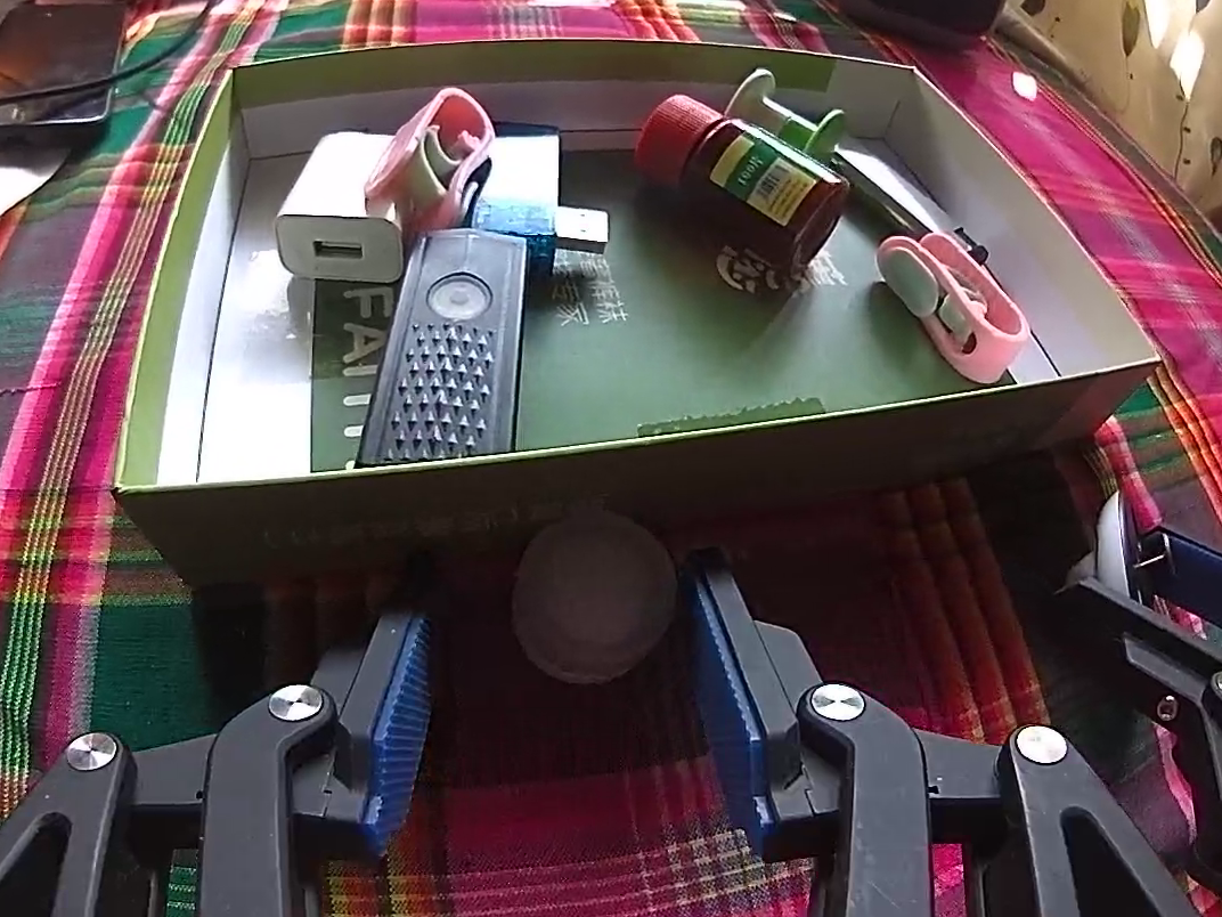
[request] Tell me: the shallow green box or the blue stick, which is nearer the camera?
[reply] the shallow green box
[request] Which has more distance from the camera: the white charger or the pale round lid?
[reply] the white charger
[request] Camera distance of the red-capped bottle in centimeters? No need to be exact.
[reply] 17 cm
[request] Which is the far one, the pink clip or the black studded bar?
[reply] the pink clip
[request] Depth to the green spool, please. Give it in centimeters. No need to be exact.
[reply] 20 cm
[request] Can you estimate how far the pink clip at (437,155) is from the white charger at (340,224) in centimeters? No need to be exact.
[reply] 3 cm
